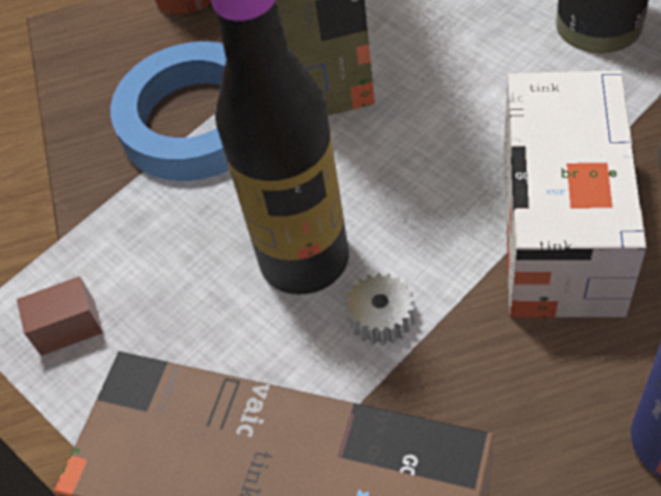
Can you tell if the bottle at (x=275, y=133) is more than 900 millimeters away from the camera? no
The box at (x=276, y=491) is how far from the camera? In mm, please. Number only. 340
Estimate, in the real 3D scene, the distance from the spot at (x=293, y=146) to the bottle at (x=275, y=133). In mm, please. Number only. 13
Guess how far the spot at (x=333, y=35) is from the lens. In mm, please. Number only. 631
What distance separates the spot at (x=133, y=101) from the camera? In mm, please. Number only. 687
